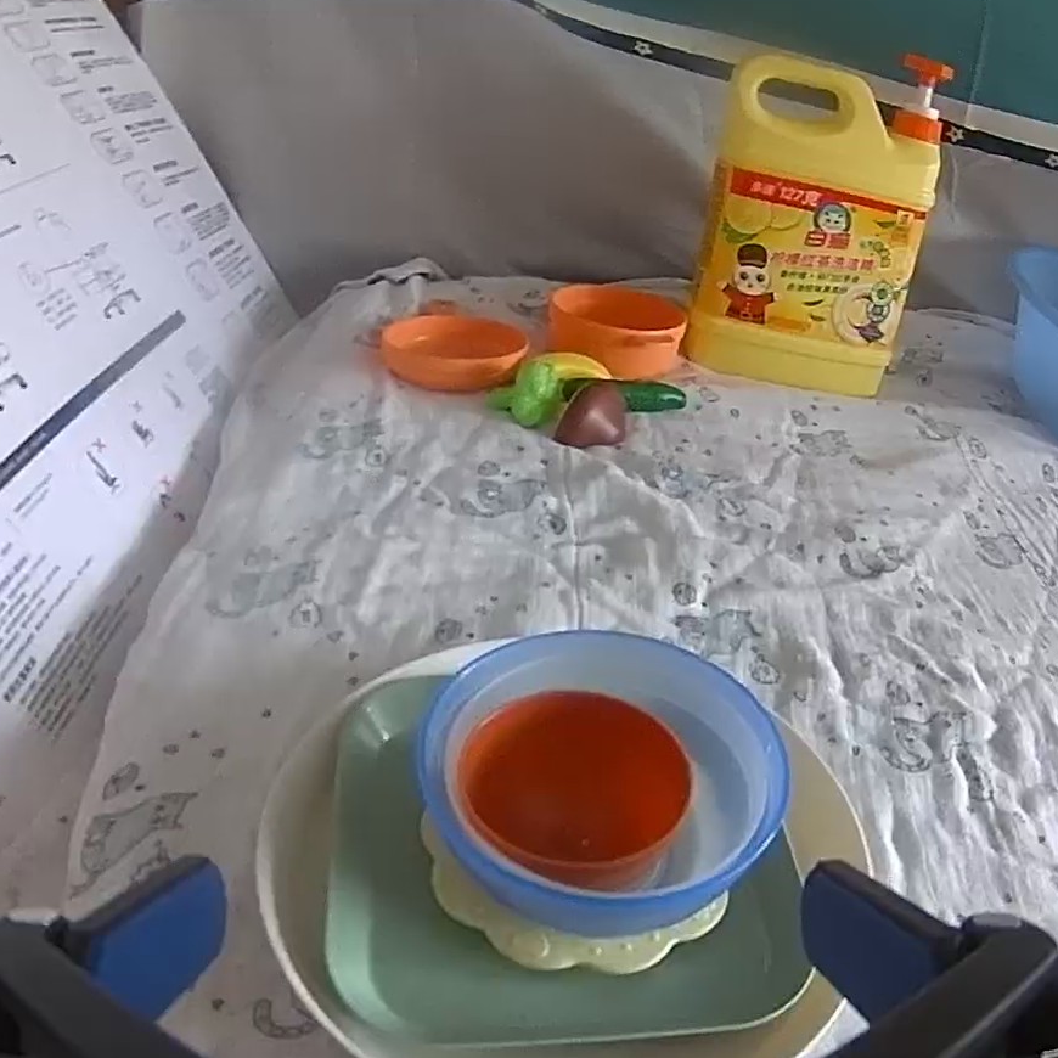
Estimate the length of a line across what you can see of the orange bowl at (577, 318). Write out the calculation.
Actual size ≈ 8.7 cm
Opposite edges: (548, 315), (678, 346)
Size in pixels = sqrt((678 - 548)^2 + (346 - 315)^2) = 134 px
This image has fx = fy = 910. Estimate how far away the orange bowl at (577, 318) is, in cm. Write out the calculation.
Depth = focal length * actual size / size in pixels = 910 * 8.7 / 134 = 59.1 cm
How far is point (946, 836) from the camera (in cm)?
30.2
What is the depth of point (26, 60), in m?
0.46
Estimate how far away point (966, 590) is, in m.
0.43
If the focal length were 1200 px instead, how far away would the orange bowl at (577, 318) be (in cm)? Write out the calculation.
Depth = focal length * actual size / size in pixels = 1200 * 8.7 / 134 = 77.9 cm
